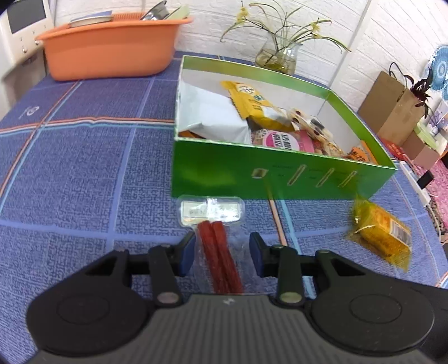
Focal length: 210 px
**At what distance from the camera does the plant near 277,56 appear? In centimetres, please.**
43.5 cm.

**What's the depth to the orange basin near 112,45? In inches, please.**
The camera is 9.8 in from the orange basin near 112,45.

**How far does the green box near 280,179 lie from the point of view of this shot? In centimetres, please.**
It's about 18.7 cm away.

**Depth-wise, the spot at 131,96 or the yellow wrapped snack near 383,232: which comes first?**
The yellow wrapped snack near 383,232 is closest.

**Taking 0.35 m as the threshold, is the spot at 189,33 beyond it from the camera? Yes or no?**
Yes

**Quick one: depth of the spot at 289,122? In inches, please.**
Its depth is about 9.2 in.

